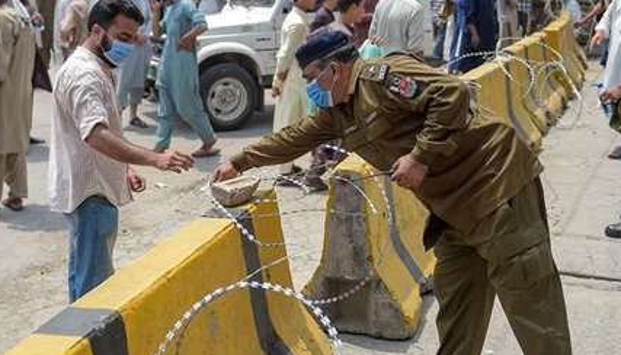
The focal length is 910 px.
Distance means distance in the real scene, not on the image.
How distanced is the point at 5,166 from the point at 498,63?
16.4 ft

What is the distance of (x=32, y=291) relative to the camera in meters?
6.14

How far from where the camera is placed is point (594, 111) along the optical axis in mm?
12587

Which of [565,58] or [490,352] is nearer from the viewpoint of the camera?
[490,352]

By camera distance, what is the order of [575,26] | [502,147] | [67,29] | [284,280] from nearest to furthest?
[502,147] < [284,280] < [67,29] < [575,26]

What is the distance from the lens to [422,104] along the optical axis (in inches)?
138

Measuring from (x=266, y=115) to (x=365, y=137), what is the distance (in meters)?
8.82

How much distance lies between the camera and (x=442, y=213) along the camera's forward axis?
3.71 m

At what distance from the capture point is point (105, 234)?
4.46 metres

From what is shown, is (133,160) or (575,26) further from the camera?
(575,26)

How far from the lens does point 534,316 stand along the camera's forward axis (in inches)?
145

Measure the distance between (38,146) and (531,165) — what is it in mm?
7981

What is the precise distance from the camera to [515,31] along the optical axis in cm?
1546

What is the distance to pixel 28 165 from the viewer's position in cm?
971

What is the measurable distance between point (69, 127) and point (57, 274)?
7.97ft

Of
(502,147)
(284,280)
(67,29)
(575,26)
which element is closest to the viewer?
(502,147)

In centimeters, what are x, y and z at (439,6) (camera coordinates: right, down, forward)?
(235, -311, 1652)

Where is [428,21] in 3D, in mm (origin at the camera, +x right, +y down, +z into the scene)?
(1872, -2484, 14433)

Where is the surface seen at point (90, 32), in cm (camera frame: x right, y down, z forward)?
(-106, -70, 439)

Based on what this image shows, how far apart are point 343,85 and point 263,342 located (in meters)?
1.18

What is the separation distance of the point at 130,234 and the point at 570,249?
3429mm

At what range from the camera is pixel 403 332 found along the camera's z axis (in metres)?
5.01

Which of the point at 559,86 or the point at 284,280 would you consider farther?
the point at 559,86
